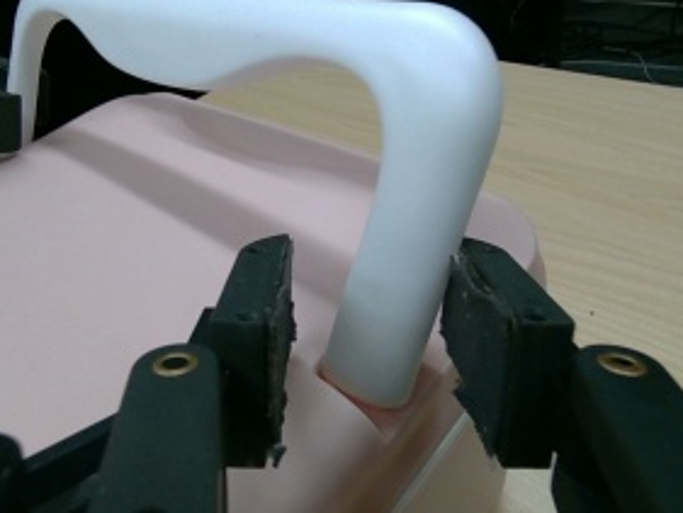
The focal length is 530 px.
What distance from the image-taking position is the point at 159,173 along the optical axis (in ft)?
0.682

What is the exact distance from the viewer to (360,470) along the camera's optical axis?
96mm

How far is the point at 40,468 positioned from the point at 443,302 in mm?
68

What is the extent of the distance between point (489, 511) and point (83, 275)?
0.178m

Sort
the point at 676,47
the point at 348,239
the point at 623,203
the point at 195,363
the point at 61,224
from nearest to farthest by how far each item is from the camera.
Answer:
1. the point at 195,363
2. the point at 348,239
3. the point at 61,224
4. the point at 623,203
5. the point at 676,47

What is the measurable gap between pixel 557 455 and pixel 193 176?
0.555 ft

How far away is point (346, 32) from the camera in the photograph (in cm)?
8.4

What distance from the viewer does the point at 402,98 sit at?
0.082 m

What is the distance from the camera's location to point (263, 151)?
213mm

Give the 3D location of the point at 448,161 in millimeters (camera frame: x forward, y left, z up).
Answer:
(84, -17, 15)

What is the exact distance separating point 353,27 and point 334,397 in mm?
67

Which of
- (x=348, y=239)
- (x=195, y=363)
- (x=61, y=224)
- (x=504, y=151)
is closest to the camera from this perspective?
(x=195, y=363)

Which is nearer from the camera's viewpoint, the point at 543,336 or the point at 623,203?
the point at 543,336

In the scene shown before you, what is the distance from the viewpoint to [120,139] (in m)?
0.225

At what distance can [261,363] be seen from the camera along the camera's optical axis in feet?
0.237

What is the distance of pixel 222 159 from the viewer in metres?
0.213

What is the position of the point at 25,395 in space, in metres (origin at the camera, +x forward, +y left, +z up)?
(0.124, 0.076, -0.033)

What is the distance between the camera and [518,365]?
0.073m

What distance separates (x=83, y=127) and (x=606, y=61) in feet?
6.360

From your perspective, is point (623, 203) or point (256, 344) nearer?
point (256, 344)

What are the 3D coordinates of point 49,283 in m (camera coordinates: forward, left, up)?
(0.167, 0.094, -0.009)

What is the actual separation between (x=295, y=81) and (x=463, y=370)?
1.796 ft
